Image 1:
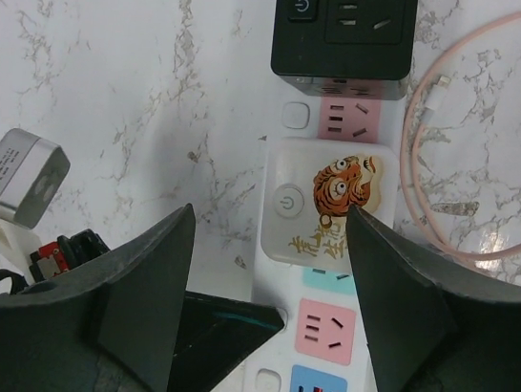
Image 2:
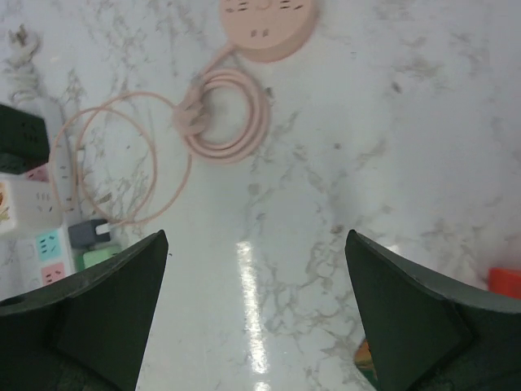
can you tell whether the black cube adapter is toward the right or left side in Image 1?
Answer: Right.
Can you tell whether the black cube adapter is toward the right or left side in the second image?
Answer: Left.
